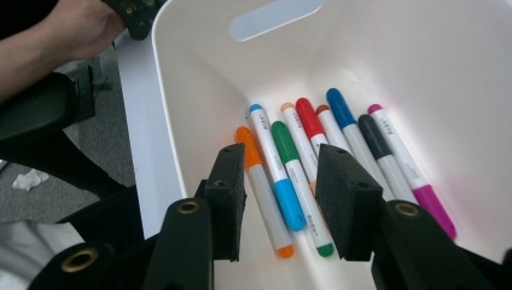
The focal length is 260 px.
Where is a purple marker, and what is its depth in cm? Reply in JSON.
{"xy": [424, 192], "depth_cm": 22.1}
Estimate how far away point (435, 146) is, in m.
0.225
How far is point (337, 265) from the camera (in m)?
0.229
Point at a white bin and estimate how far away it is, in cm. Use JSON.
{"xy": [411, 56], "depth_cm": 21.2}
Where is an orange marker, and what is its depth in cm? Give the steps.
Pixel: (267, 204)
Opposite edges: (239, 127), (287, 256)
Apparent size = √((287 − 239)² + (256 − 127)²) = 138 px
True size ≈ 13.1 cm
Distance from the camera = focal length × true size ÷ apparent size = 260 × 13.1 ÷ 138 = 24.7 cm
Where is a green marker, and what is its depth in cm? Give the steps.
Pixel: (289, 154)
Opposite edges: (276, 123), (328, 255)
Apparent size = √((328 − 276)² + (255 − 123)²) = 142 px
True size ≈ 13.1 cm
Distance from the camera = focal length × true size ÷ apparent size = 260 × 13.1 ÷ 142 = 24.0 cm
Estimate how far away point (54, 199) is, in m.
1.088
